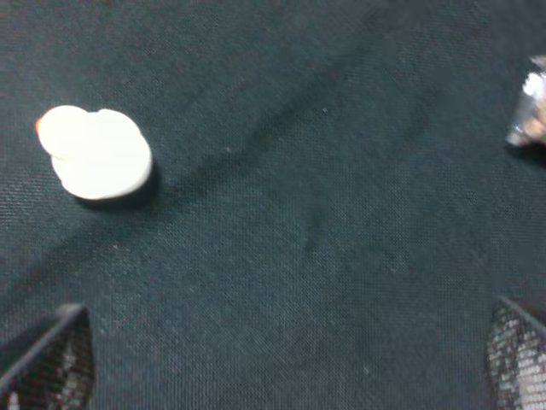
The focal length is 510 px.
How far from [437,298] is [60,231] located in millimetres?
208

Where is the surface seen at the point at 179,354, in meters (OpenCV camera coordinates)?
(-0.048, 0.077, 0.273)

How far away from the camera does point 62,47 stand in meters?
0.279

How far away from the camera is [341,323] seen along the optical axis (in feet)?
0.930

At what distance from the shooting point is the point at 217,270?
27.8 centimetres

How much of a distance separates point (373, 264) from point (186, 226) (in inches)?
4.15

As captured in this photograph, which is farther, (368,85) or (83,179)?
(368,85)

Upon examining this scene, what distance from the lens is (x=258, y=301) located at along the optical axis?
0.279 m

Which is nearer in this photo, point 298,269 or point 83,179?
point 83,179

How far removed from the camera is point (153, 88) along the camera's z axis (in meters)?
0.281

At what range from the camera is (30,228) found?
26.9 centimetres

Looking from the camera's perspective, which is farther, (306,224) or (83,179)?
(306,224)

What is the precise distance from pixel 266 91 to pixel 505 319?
0.675 feet

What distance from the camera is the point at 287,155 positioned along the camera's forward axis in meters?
0.286

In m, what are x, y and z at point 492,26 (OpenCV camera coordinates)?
(0.130, -0.106, 0.304)

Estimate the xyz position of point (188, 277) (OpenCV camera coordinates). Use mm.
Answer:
(-44, 37, 276)

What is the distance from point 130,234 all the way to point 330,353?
12.5 centimetres

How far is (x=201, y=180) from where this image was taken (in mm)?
280

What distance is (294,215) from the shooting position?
284mm

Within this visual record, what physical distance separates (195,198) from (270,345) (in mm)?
89

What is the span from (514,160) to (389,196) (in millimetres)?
77
